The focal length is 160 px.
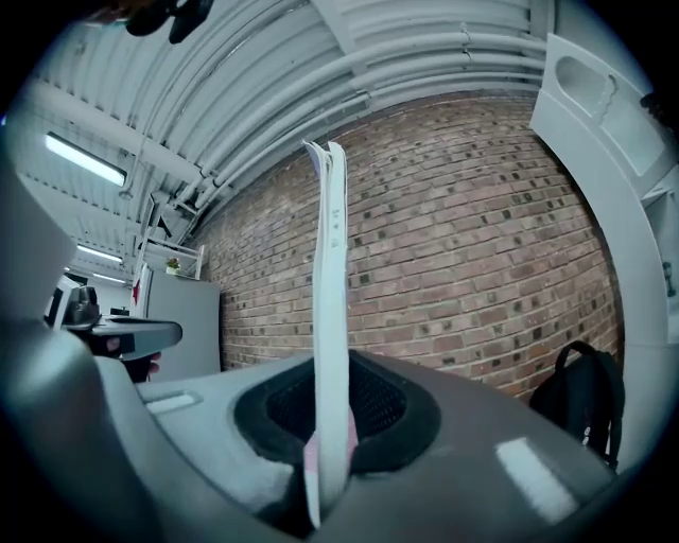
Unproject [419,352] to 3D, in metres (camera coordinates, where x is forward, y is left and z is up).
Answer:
(0.510, -0.293, -0.293)

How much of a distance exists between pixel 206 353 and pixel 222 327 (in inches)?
10.33

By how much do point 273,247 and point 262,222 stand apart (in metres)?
0.284

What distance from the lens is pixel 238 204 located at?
1379 millimetres

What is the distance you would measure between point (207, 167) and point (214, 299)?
1168mm

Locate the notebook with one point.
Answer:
[331,298]

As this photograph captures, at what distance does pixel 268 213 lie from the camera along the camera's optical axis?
3.527 ft

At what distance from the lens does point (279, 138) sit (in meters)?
0.990

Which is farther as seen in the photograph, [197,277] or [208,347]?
[197,277]

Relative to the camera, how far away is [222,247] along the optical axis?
132.3cm

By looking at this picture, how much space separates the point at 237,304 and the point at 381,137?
4.810ft

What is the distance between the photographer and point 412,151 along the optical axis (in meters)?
0.689

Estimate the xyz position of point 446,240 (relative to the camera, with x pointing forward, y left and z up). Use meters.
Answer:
(0.549, -0.417, 0.123)

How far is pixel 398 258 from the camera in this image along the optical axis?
0.620 m

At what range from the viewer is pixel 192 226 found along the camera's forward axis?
1708mm

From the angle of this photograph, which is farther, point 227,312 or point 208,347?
point 227,312

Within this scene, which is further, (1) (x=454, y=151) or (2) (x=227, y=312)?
(2) (x=227, y=312)

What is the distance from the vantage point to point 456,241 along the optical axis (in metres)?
0.531
